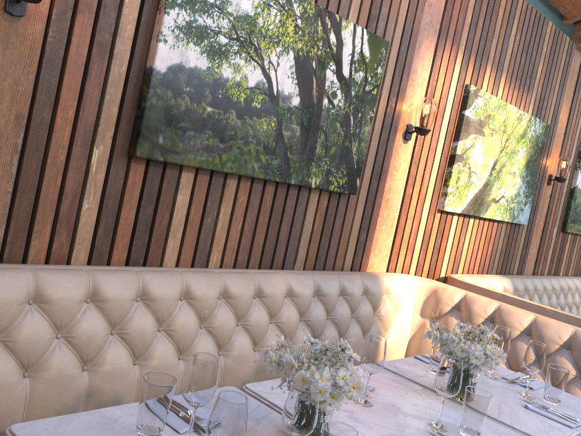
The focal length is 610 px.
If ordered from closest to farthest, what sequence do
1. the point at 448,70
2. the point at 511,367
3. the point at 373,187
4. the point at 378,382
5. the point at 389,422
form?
the point at 389,422 < the point at 378,382 < the point at 511,367 < the point at 373,187 < the point at 448,70

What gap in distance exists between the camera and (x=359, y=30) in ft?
11.7

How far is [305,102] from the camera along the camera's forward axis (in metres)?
3.37

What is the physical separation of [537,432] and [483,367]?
0.29m

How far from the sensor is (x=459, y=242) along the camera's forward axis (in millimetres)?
5149

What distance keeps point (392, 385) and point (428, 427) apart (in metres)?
0.36

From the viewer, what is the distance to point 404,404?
234 cm

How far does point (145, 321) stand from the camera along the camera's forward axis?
8.81 ft

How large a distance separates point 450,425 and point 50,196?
178 centimetres

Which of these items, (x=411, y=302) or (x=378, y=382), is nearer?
(x=378, y=382)

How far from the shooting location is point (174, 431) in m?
1.74

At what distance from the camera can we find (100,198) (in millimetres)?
2713

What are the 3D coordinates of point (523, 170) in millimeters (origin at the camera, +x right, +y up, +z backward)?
(2157, 439, -5645)

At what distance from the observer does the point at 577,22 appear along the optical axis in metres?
6.06

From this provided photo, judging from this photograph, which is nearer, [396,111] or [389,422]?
[389,422]

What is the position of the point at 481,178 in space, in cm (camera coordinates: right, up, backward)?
(159, 33, -507)

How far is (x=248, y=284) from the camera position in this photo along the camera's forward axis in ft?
10.4

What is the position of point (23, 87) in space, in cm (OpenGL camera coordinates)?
(-104, 51, -235)

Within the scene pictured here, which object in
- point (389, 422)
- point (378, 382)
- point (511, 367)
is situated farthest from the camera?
point (511, 367)

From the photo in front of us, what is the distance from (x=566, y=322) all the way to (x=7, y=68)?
3.73m

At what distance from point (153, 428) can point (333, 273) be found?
225 centimetres

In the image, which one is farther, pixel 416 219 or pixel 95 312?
pixel 416 219

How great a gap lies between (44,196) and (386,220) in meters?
2.49
